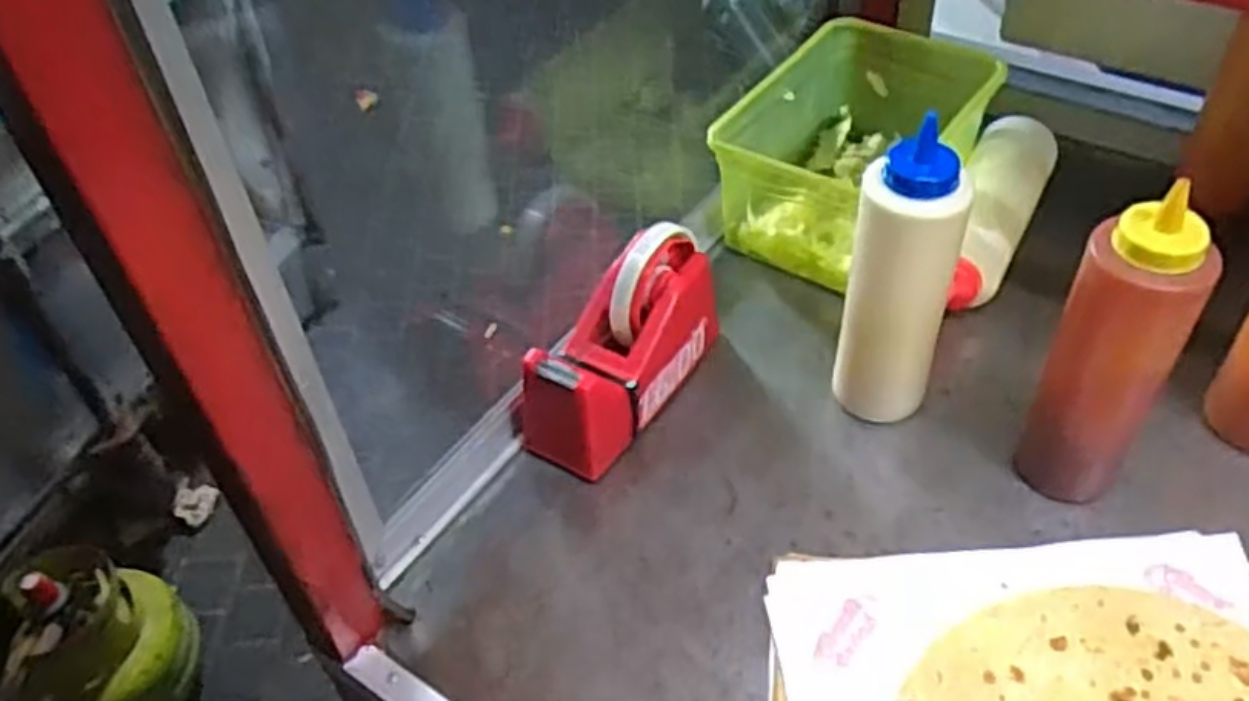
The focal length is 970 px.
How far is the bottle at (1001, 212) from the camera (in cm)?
71.6
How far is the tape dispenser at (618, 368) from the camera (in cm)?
62.9
